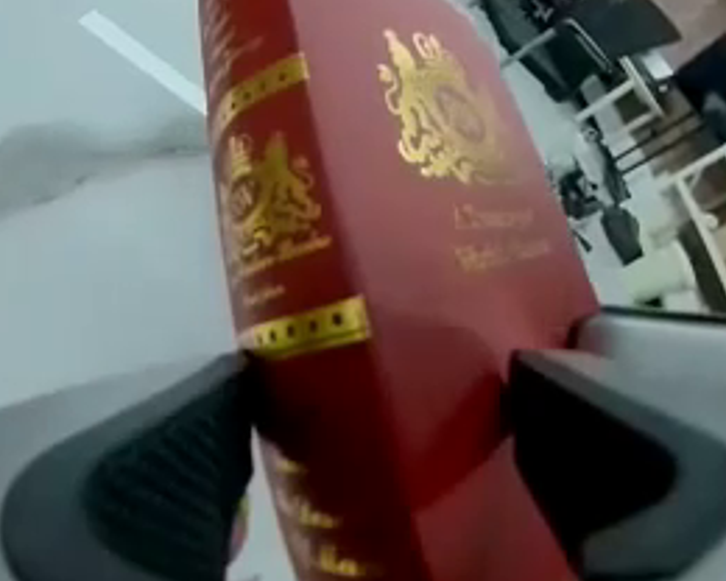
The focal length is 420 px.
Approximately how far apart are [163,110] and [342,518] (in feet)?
0.979

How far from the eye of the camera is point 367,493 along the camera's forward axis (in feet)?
0.287

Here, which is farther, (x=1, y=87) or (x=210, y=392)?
(x=1, y=87)

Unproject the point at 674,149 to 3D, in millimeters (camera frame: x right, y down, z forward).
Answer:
(2718, -1046, 2991)

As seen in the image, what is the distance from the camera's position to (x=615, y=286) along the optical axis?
92.31 inches

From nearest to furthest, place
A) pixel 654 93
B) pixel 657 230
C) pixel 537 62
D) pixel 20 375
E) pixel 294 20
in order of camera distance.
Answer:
pixel 294 20
pixel 20 375
pixel 537 62
pixel 657 230
pixel 654 93

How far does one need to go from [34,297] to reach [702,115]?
408.2 cm

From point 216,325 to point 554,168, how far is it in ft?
7.192

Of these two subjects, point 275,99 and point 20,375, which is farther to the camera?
point 20,375

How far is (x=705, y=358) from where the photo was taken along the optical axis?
0.124m

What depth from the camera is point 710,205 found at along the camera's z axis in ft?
9.047

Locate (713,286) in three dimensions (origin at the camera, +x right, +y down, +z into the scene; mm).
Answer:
(2358, 133, 2436)

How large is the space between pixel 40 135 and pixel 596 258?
2.558 meters

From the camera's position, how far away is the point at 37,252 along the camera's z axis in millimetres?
208

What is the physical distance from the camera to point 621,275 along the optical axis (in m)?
2.502

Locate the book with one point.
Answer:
(369, 185)

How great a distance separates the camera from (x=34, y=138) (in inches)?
8.36

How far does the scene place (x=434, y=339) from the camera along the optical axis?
97mm
